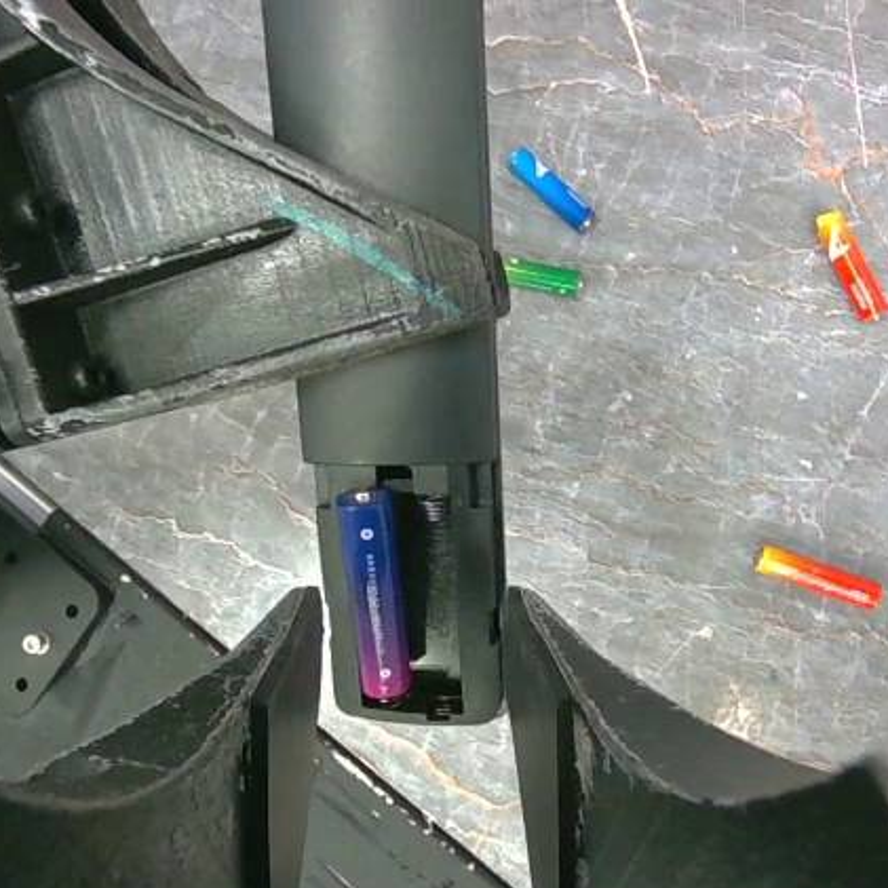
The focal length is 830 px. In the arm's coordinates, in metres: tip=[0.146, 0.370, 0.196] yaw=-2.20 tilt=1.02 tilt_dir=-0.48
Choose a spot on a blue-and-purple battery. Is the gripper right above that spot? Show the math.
Blue-and-purple battery: at (368, 507)
Going straight down, the gripper lands at: (427, 608)
Gap right in the image ~ -0.009 m
Gap up in the image ~ 0.019 m
Image right, in the arm's axes = (cos(yaw), sin(yaw)) = (cos(-2.20), sin(-2.20)) = (-0.589, -0.808)
Image up, in the arm's axes = (-sin(yaw), cos(yaw)) = (0.808, -0.589)
Move = gap right * image right + gap up * image up = -0.009 * (-0.589, -0.808) + 0.019 * (0.808, -0.589) = (0.021, -0.004) m
New position = tip + move = (0.146, 0.370) + (0.021, -0.004) = (0.167, 0.366) m
Distance to move = sqrt(0.021**2 + (-0.004)**2) = 0.021 m
Lined up (within 0.02 m)? 0.021 >= 0.02, so no
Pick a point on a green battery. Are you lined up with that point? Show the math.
Green battery: at (526, 268)
Going straight down, the gripper lands at: (427, 608)
Gap right in the image ~ 0.008 m
Gap up in the image ~ 0.134 m
Image right, in the arm's axes = (cos(yaw), sin(yaw)) = (cos(-2.20), sin(-2.20)) = (-0.589, -0.808)
Image up, in the arm's axes = (-sin(yaw), cos(yaw)) = (0.808, -0.589)
Move = gap right * image right + gap up * image up = 0.008 * (-0.589, -0.808) + 0.134 * (0.808, -0.589) = (0.104, -0.085) m
New position = tip + move = (0.146, 0.370) + (0.104, -0.085) = (0.250, 0.285) m
Distance to move = sqrt(0.104**2 + (-0.085)**2) = 0.134 m
Lined up (within 0.02 m)? 0.134 >= 0.02, so no
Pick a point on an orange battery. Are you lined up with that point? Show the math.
Orange battery: at (836, 237)
Going straight down, the gripper lands at: (427, 608)
Gap right in the image ~ 0.122 m
Gap up in the image ~ 0.136 m
Image right, in the arm's axes = (cos(yaw), sin(yaw)) = (cos(-2.20), sin(-2.20)) = (-0.589, -0.808)
Image up, in the arm's axes = (-sin(yaw), cos(yaw)) = (0.808, -0.589)
Move = gap right * image right + gap up * image up = 0.122 * (-0.589, -0.808) + 0.136 * (0.808, -0.589) = (0.038, -0.179) m
New position = tip + move = (0.146, 0.370) + (0.038, -0.179) = (0.184, 0.191) m
Distance to move = sqrt(0.038**2 + (-0.179)**2) = 0.183 m
Lined up (within 0.02 m)? 0.183 >= 0.02, so no
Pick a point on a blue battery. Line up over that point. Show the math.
Blue battery: at (526, 163)
Going straight down, the gripper lands at: (427, 608)
Gap right in the image ~ 0.008 m
Gap up in the image ~ 0.178 m
Image right, in the arm's axes = (cos(yaw), sin(yaw)) = (cos(-2.20), sin(-2.20)) = (-0.589, -0.808)
Image up, in the arm's axes = (-sin(yaw), cos(yaw)) = (0.808, -0.589)
Move = gap right * image right + gap up * image up = 0.008 * (-0.589, -0.808) + 0.178 * (0.808, -0.589) = (0.139, -0.111) m
New position = tip + move = (0.146, 0.370) + (0.139, -0.111) = (0.285, 0.259) m
Distance to move = sqrt(0.139**2 + (-0.111)**2) = 0.178 m
Already lined up (within 0.02 m)? 0.178 >= 0.02, so no
